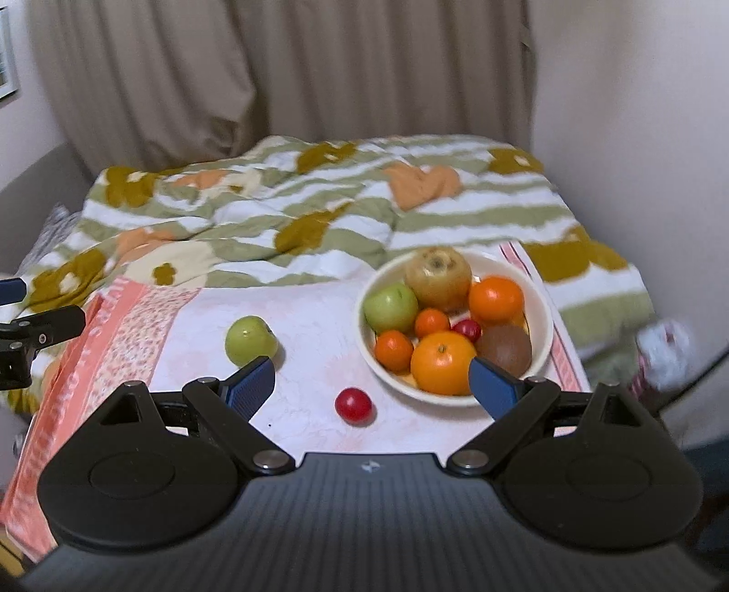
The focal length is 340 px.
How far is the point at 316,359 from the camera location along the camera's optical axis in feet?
1.119

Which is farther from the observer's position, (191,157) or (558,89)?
(191,157)

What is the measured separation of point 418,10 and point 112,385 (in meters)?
1.416

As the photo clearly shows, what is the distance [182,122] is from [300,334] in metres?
1.266

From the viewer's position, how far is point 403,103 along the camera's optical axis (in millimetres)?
1263

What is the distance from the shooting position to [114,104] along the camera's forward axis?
40.93 inches

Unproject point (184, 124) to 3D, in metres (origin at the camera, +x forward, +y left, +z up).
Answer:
(1.154, 0.769, 0.646)

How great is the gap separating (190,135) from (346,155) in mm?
697

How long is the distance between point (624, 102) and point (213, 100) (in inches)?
54.11

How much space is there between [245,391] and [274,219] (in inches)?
32.03

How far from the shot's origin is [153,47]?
896mm

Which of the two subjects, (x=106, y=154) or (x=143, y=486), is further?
(x=106, y=154)

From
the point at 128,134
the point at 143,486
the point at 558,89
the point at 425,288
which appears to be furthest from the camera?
the point at 128,134

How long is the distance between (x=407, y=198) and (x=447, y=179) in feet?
0.473

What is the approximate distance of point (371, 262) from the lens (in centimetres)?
71.1

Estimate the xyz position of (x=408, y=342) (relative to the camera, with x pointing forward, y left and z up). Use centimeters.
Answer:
(30.3, -3.5, -5.6)

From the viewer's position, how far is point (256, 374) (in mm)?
109

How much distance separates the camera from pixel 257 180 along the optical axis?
105.1 centimetres

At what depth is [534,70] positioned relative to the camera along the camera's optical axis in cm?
100.6

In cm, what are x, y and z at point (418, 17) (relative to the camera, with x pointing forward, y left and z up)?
(99.6, -18.7, 99.3)

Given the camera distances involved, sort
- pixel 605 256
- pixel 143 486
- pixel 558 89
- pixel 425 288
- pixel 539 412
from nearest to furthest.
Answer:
pixel 143 486 < pixel 539 412 < pixel 425 288 < pixel 605 256 < pixel 558 89

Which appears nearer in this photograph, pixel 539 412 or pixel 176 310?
pixel 539 412

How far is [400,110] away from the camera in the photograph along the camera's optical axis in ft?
4.203
